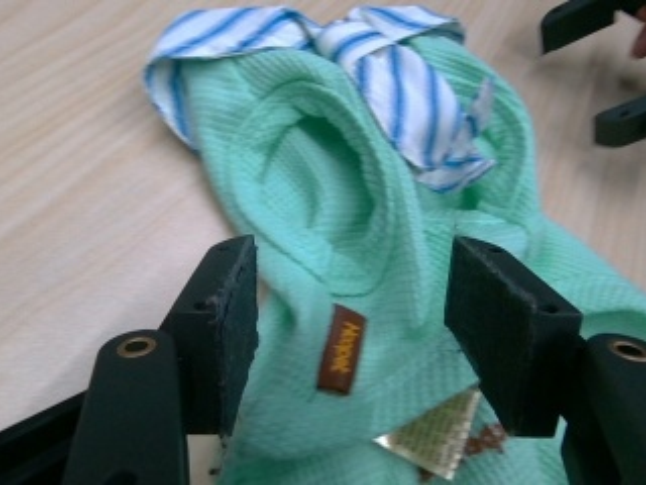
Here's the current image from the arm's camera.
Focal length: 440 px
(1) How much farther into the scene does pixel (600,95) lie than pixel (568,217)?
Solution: 0.061 metres.
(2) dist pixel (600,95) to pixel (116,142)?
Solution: 0.275 metres.
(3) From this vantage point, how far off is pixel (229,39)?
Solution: 0.161 metres.
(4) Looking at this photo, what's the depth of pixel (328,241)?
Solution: 0.154 metres.
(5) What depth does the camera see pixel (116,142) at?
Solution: 0.164 metres.
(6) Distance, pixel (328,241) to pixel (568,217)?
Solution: 0.127 metres.
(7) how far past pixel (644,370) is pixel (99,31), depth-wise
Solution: 0.128 metres.
